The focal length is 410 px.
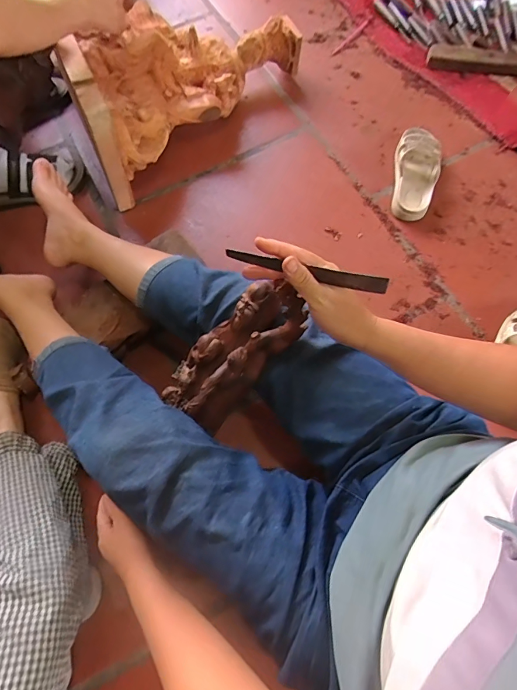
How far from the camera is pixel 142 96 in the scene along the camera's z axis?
78.8 centimetres

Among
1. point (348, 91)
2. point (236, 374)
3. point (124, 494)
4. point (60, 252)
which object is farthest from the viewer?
point (348, 91)

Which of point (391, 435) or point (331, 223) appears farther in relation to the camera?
point (331, 223)

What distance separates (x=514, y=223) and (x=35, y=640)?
38.96 inches

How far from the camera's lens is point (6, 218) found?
0.852 m

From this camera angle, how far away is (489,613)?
22.9 centimetres

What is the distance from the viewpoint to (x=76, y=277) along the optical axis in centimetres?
80.3

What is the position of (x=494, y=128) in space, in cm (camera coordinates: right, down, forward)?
(48.9, -44.7, 85.1)

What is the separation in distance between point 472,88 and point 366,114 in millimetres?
225

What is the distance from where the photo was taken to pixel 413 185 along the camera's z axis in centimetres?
80.4

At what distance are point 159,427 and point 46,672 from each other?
283 millimetres

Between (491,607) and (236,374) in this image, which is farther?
(236,374)

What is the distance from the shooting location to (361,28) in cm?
98.5

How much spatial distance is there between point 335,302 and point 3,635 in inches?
19.67

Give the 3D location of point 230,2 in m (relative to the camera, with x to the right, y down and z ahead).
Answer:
(-0.078, -0.943, 1.128)

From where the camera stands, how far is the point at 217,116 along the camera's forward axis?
2.873ft

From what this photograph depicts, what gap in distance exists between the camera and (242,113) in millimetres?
919

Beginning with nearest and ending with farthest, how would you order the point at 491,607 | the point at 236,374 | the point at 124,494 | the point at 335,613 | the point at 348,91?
the point at 491,607, the point at 335,613, the point at 124,494, the point at 236,374, the point at 348,91

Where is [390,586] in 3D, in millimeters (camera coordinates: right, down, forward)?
(109, 200, 336)

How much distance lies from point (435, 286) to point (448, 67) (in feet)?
1.725

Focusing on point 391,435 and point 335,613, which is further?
point 391,435

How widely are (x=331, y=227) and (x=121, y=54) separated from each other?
518 mm

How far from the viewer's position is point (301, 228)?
32.47 inches
